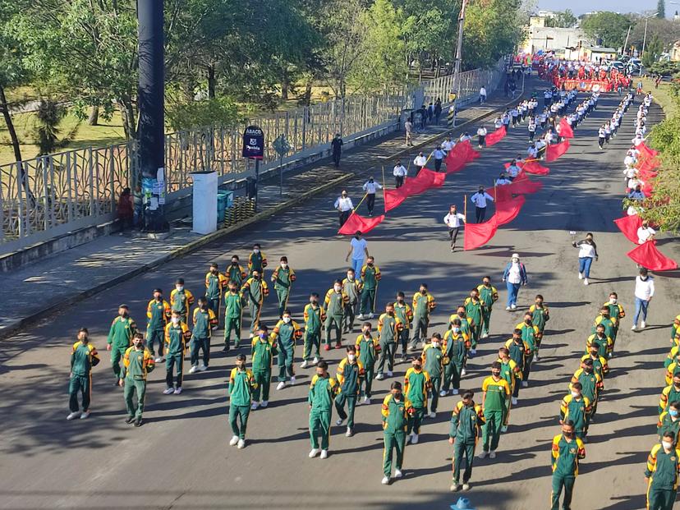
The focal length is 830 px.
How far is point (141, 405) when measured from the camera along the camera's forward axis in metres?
12.4

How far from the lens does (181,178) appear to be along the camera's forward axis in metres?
28.1

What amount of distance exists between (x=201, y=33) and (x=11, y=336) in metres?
14.9

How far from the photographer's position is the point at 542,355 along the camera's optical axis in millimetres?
16047

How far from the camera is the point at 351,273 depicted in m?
16.3

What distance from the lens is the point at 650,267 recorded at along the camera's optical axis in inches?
840

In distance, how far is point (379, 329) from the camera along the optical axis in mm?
14594

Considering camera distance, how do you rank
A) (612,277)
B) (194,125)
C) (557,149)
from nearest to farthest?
(612,277)
(194,125)
(557,149)

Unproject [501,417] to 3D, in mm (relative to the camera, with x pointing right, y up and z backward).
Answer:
(2274, -2291, -11711)

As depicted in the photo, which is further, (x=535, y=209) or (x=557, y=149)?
(x=557, y=149)

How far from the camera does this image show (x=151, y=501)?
408 inches

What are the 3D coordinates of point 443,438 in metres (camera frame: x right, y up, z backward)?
(1.55, -2.74, -12.38)

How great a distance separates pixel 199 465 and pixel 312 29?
26548 millimetres

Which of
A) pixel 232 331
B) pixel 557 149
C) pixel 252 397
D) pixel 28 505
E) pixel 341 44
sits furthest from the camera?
pixel 341 44

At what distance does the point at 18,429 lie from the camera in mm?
12250

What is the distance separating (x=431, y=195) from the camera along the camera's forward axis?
31.6 metres

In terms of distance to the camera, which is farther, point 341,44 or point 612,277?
point 341,44

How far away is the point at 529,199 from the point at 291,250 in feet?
39.2

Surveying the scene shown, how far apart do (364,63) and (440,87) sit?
12419 mm

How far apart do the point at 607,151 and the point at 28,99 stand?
1217 inches

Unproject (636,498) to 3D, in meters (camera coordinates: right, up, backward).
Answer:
(3.89, -3.20, -10.91)

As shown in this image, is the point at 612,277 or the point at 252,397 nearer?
the point at 252,397

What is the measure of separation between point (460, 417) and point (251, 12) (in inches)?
856
